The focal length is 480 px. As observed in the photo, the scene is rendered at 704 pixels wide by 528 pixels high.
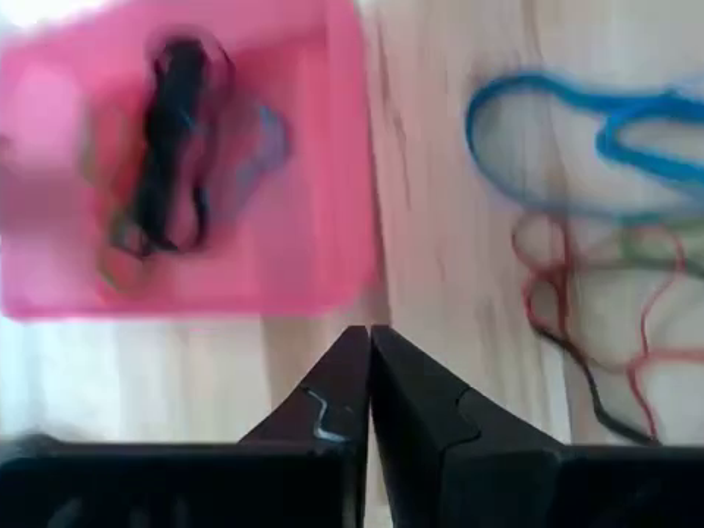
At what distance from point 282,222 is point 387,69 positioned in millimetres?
111

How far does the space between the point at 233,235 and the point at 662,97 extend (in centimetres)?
24.7

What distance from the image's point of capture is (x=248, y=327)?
0.311 m

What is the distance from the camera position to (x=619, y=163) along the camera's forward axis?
0.771 feet

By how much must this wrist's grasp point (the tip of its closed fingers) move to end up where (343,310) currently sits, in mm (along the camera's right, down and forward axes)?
(-11, 8, 177)

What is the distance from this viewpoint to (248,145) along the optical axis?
0.308 meters

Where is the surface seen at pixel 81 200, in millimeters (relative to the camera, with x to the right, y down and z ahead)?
(-212, -50, 361)

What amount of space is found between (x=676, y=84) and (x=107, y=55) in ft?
1.106

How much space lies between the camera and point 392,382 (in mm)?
80

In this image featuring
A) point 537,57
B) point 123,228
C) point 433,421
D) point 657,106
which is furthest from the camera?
point 123,228

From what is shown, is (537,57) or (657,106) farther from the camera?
(537,57)

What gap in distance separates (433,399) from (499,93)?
8.88 inches

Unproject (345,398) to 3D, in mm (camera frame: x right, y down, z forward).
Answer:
(-1, 20, 70)

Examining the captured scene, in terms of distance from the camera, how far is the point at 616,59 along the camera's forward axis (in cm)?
23.6

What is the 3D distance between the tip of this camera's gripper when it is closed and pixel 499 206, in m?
0.170

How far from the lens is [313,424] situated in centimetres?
6.2

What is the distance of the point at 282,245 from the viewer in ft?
0.985

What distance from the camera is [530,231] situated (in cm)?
25.0

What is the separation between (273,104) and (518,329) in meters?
0.200

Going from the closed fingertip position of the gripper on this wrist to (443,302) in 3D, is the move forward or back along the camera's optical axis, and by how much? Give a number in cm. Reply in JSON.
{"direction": "forward", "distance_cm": 15.6}

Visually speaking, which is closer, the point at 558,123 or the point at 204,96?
the point at 558,123

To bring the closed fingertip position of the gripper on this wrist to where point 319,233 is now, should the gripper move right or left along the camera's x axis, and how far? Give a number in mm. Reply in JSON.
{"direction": "left", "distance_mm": 26}

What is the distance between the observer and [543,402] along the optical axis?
24.7 centimetres

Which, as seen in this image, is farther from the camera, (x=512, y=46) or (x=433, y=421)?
(x=512, y=46)

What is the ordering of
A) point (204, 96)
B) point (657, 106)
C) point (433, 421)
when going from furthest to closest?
point (204, 96)
point (657, 106)
point (433, 421)

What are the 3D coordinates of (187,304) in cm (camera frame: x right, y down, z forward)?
(-11.6, 2.8, 32.8)

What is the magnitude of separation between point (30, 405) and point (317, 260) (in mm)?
296
